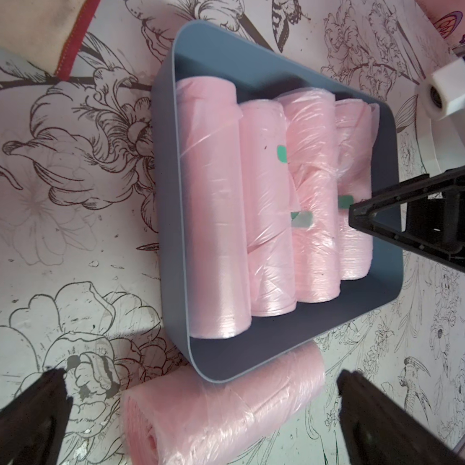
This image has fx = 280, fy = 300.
Query: Lining up with the loose roll near (221, 411) — what's the left/right and up/down move for the gripper (centimeters)? Round it. Write numbers in words.
Result: one centimetre to the right, six centimetres down
Query: Measured only along the gripper's pointing direction, how far away from the fingertips is the loose roll near (221, 411) (centimeters)? Round it. Write numbers in words.
Result: three centimetres
